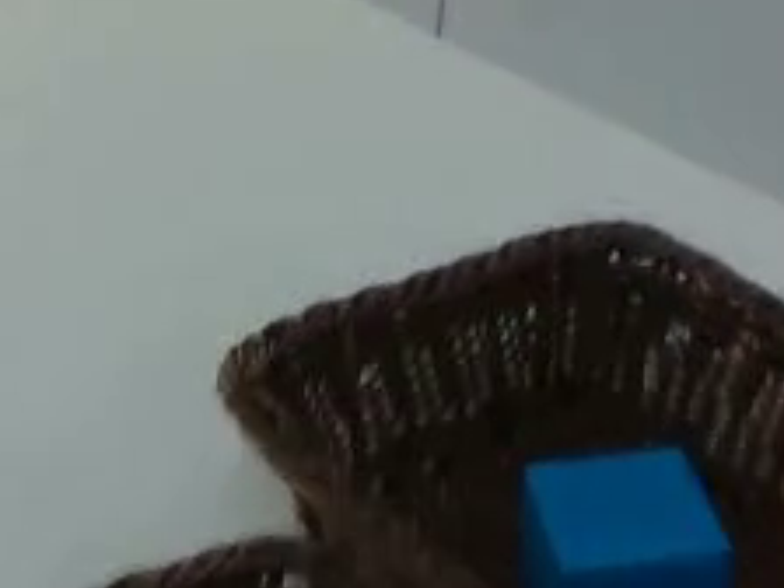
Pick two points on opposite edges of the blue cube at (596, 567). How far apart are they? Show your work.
Physical size ≈ 6.0 cm
Edges: (523, 567), (729, 567)
Apparent size = 729 − 523 = 206 px
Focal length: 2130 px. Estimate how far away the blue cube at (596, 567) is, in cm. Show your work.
Distance = focal length × physical size ÷ apparent size = 2130 × 6.0 ÷ 206 = 62.0 cm
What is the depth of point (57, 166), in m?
0.94
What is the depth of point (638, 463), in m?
0.65
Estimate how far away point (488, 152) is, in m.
0.94
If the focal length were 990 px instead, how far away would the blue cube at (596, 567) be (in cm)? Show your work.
Distance = focal length × physical size ÷ apparent size = 990 × 6.0 ÷ 206 = 28.8 cm
